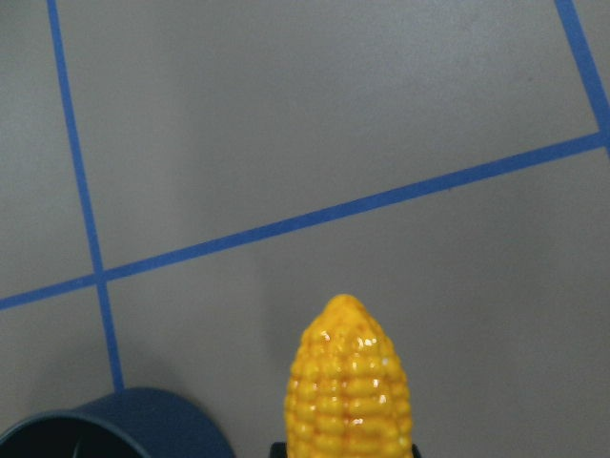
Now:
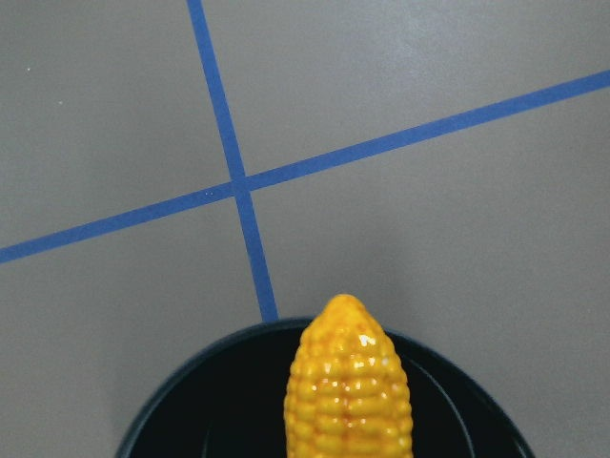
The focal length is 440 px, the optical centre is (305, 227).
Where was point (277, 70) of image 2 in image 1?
[126, 186]
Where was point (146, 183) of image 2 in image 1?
[40, 271]
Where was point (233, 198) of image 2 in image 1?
[94, 288]
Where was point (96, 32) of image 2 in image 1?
[9, 149]
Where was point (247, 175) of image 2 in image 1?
[105, 268]
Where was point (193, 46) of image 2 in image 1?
[71, 163]
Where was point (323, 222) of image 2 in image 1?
[152, 310]
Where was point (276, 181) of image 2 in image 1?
[122, 276]
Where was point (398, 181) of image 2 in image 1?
[203, 282]
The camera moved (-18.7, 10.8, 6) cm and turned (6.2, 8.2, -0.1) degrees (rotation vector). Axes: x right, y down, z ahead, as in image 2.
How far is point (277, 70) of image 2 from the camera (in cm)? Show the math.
Same point in image 1: (126, 186)
Lens distortion: small
Corrected for the turn = (126, 186) rotated by (-6.2, -8.2, 0.1) degrees = (49, 232)
Parallax in x = 49 − 277 = -228 px
Pixels from centre = 49 − 305 = -256 px
Depth = (focal length × move right − pixels from centre × move ahead) ÷ parallax = (440 × (-18.7) − (-256) × 6) ÷ (-228) = (-8228 − (-1536)) ÷ (-228) = -6692 ÷ (-228) = 29.4 cm
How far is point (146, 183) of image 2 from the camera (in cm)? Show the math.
Same point in image 1: (40, 271)
Lens distortion: small
Corrected for the turn = (40, 271) rotated by (-6.2, -8.2, 0.1) degrees = (-61, 327)
Parallax in x = -61 − 146 = -207 px
Pixels from centre = -61 − 305 = -366 px
Depth = (focal length × move right − pixels from centre × move ahead) ÷ parallax = (440 × (-18.7) − (-366) × 6) ÷ (-207) = (-8228 − (-2196)) ÷ (-207) = -6032 ÷ (-207) = 29.1 cm
